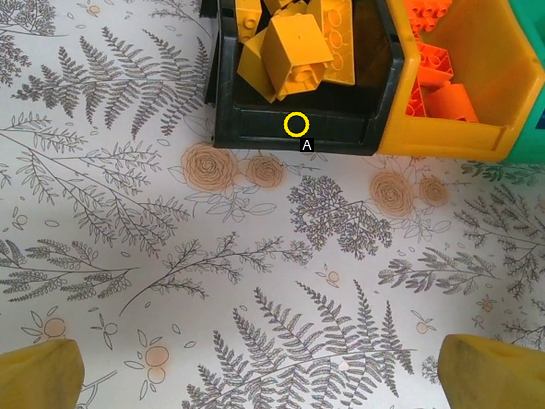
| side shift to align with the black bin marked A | 26 millimetres right |
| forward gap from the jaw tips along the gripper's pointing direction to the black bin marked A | 174 millimetres |
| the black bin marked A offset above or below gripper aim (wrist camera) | 26 millimetres up |
